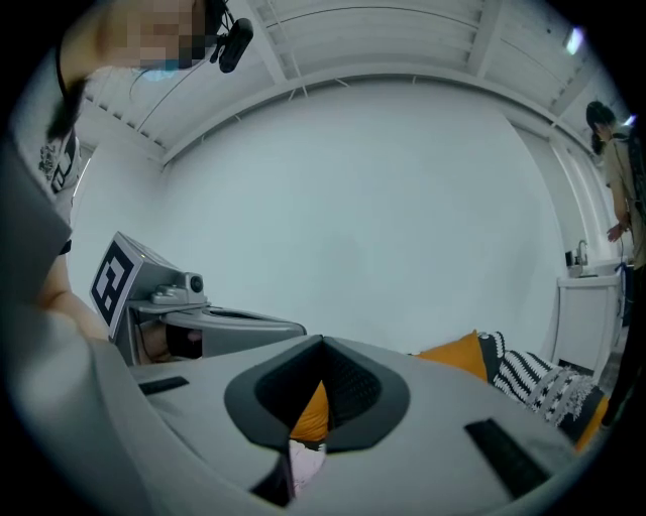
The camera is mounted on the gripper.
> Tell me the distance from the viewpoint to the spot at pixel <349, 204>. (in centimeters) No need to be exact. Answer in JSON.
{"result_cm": 76}
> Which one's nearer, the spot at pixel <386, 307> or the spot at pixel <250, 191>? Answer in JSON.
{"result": "spot at pixel <386, 307>"}
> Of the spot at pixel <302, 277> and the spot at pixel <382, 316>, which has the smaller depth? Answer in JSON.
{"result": "spot at pixel <382, 316>"}
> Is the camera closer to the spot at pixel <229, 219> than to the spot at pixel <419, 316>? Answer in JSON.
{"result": false}
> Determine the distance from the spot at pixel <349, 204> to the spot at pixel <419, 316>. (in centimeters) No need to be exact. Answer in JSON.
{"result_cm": 64}
